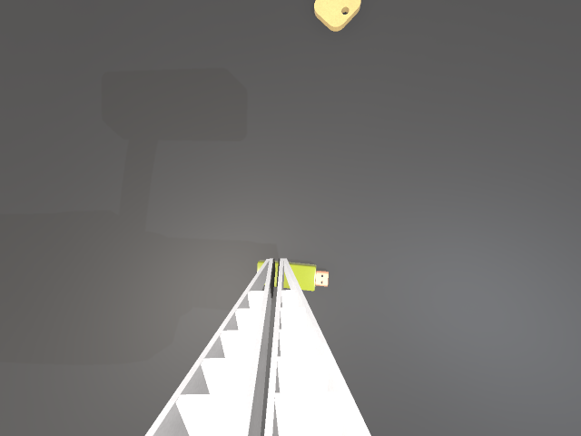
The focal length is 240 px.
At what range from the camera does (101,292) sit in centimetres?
16.3

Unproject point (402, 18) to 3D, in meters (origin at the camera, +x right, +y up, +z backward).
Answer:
(0.059, 0.104, -0.128)

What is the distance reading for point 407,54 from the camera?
128 mm

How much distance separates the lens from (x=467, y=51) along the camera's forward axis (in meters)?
0.12

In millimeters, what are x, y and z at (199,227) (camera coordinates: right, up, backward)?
(-56, -6, -150)

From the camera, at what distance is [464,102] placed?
12.4cm

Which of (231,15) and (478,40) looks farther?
(231,15)

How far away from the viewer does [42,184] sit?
0.17 meters

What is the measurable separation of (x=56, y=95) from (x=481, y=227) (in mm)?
273

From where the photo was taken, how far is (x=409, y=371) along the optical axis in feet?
0.43

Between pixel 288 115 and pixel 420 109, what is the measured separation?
70mm

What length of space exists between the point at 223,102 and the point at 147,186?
0.07 m

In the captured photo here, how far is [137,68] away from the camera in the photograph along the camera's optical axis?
15.5cm

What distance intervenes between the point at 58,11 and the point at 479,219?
29.0cm

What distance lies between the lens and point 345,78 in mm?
134

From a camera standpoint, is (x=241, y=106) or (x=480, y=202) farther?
(x=241, y=106)
